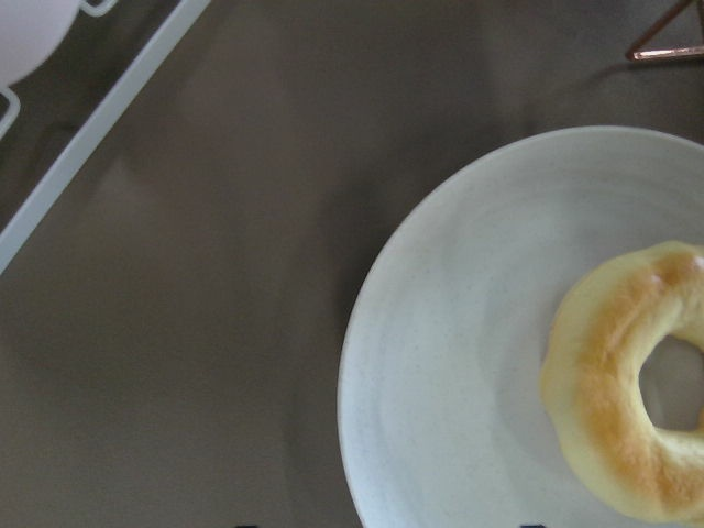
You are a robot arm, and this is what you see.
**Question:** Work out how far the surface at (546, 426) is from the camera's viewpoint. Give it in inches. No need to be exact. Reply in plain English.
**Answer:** Approximately 8 inches.

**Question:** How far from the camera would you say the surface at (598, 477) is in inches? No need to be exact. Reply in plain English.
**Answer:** The camera is 7 inches from the surface at (598, 477).

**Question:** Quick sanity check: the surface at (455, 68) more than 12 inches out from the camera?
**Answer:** no

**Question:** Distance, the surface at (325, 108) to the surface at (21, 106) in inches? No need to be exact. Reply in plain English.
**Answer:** Around 5 inches, point to point.

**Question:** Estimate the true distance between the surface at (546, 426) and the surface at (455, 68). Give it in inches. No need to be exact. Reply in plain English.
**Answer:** About 6 inches, straight-line.

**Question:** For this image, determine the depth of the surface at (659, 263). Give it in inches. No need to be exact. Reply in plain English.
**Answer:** I'd say 7 inches.

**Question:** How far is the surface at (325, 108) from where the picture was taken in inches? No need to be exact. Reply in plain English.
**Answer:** Estimated at 8 inches.

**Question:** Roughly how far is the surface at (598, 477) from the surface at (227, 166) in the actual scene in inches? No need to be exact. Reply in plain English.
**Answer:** Best guess: 7 inches.

